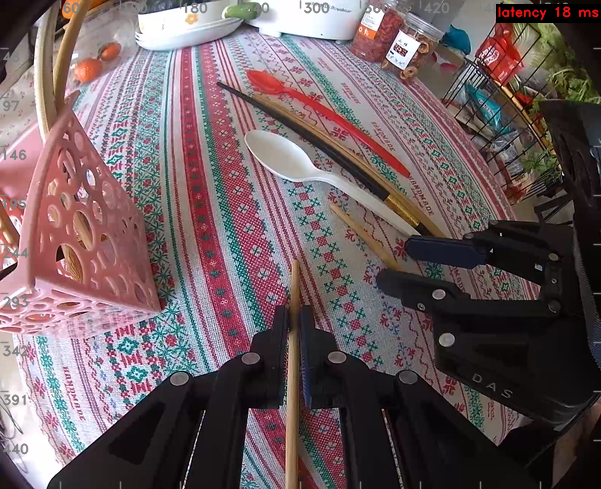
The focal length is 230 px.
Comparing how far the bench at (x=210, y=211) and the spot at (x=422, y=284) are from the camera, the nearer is the spot at (x=422, y=284).
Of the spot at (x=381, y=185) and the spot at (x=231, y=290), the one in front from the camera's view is the spot at (x=231, y=290).
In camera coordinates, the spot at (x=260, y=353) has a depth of 81 millimetres.
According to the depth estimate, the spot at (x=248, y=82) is 190 millimetres from the camera.
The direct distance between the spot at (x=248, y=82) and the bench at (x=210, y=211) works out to 159 millimetres.
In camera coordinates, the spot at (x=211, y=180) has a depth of 148 millimetres.
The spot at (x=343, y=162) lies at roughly 168 millimetres from the camera.
